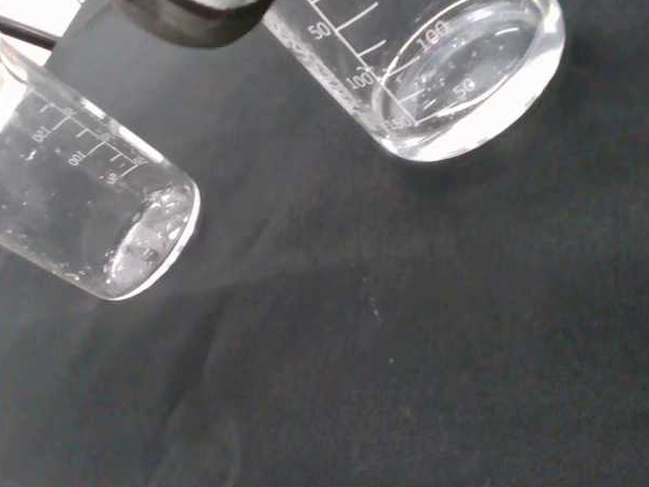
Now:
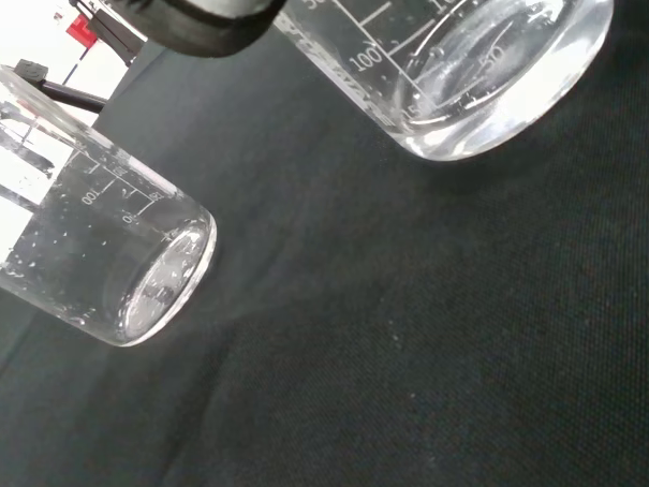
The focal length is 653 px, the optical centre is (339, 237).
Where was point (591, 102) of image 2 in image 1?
[542, 127]
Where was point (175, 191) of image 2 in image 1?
[162, 160]
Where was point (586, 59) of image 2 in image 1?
[540, 87]
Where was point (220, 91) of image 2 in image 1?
[190, 51]
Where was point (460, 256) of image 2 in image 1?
[431, 249]
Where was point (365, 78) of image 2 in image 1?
[355, 92]
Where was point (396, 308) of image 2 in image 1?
[376, 288]
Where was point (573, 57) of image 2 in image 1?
[530, 84]
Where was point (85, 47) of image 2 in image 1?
out of view
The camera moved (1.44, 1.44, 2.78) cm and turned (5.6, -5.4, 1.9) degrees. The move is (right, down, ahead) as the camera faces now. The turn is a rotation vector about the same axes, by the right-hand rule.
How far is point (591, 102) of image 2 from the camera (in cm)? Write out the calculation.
Match in image 1: (542, 127)
Lens distortion: small
With the camera's turn undone = (542, 127) rotated by (-5.6, 5.4, -1.9) degrees = (606, 181)
Shift in y = 181 - 102 = 79 px
Pixels from centre = 181 - 237 = -56 px
Depth = (focal length * move down - pixels from centre * move ahead) / shift = (653 * 1.44 - (-56) * 2.78) / 79 = (940.32 - (-155.68)) / 79 = 1096 / 79 = 13.9 cm
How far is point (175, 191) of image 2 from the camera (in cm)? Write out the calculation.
Match in image 1: (162, 160)
Lens distortion: small
With the camera's turn undone = (162, 160) rotated by (-5.6, 5.4, -1.9) degrees = (226, 230)
Shift in x = 226 - 175 = 51 px
Pixels from centre = 226 - 339 = -113 px
Depth = (focal length * move right - pixels from centre * move ahead) / shift = (653 * 1.44 - (-113) * 2.78) / 51 = (940.32 - (-314.14)) / 51 = 1254.46 / 51 = 24.6 cm
